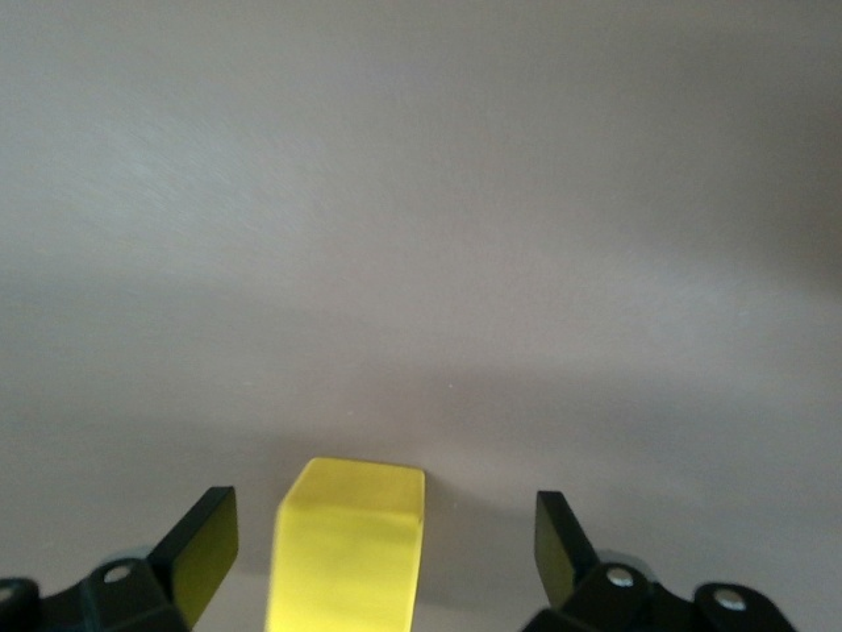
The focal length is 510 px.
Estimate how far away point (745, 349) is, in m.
0.210
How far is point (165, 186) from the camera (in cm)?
20.8
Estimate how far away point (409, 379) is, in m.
0.212
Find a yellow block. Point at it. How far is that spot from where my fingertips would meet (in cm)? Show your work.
Where the fingertips would meet: at (390, 503), depth ≈ 16.4 cm
Yellow block: at (349, 526), depth ≈ 17.0 cm
Ahead = object depth − fingertip depth = 17.0 − 16.4 = 0.6 cm
Right of the fingertips ≈ -1.4 cm
Down from the fingertips ≈ 1.0 cm
Distance = √(ahead² + right² + down²) = √(0.6² + (-1.4)² + 1.0²) = 1.8 cm
